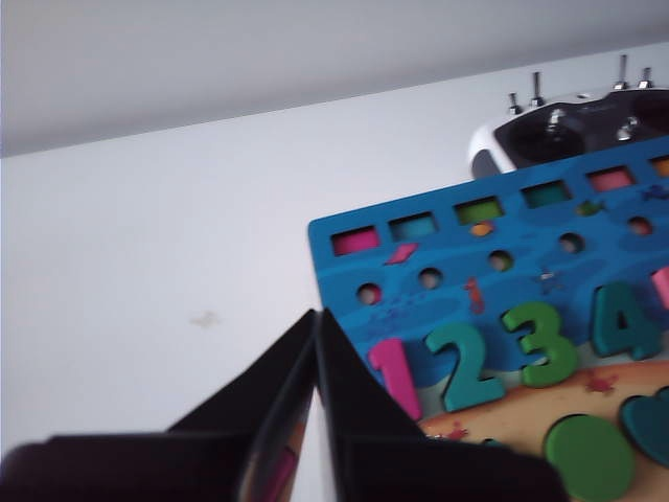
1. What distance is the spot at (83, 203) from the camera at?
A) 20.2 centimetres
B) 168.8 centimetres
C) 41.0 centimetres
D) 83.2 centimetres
C
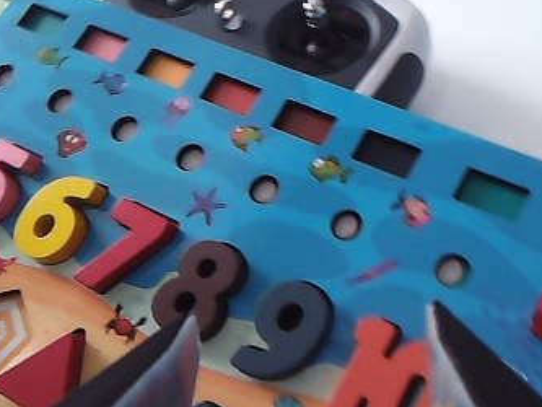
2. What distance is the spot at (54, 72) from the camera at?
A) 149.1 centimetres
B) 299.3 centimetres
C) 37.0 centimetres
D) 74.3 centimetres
C
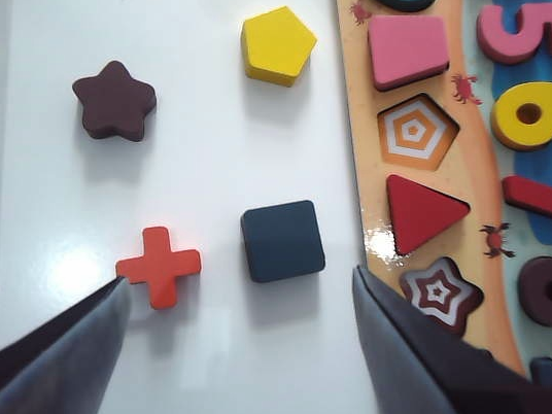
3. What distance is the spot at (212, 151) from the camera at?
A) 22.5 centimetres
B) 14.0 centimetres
A
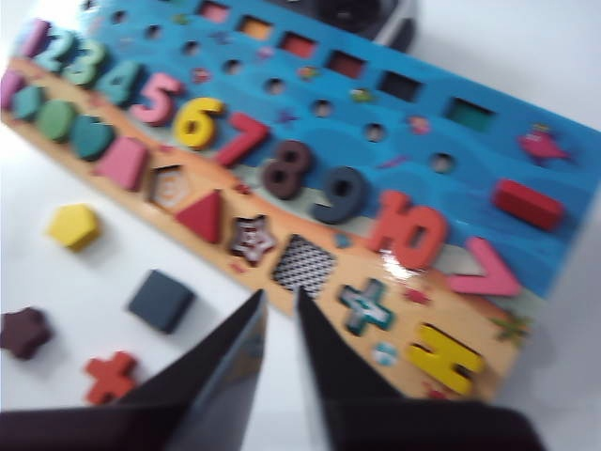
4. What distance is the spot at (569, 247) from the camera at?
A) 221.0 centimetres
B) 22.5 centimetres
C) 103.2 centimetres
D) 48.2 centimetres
B
